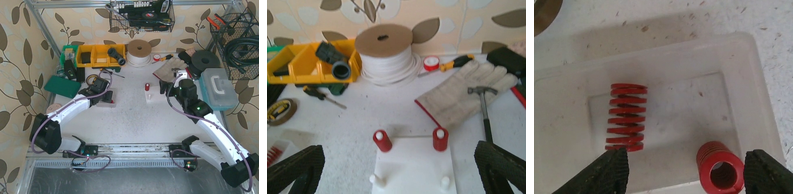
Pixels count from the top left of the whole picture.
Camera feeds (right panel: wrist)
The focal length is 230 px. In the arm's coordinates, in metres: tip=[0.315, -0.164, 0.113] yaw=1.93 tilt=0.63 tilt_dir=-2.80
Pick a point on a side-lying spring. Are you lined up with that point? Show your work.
Side-lying spring: pixel (627, 117)
Going straight down, the gripper lands at: (689, 142)
Error right in the picture: about -0.045 m
Error up in the picture: about 0.021 m
Picture right, in the arm's axes = (cos(yaw), sin(yaw)) = (cos(1.93), sin(1.93)) = (-0.352, 0.936)
Picture up, in the arm's axes = (-sin(yaw), cos(yaw)) = (-0.936, -0.352)
Move = error right * picture right + error up * picture up = -0.045 * (-0.352, 0.936) + 0.021 * (-0.936, -0.352) = (-0.004, -0.050) m
Target = tip + move = (0.315, -0.164) + (-0.004, -0.050) = (0.311, -0.214) m
Distance to move = sqrt((-0.004)^2 + (-0.050)^2) = 0.050 m
Lined up (within 0.02 m)? 0.050 >= 0.02, so no
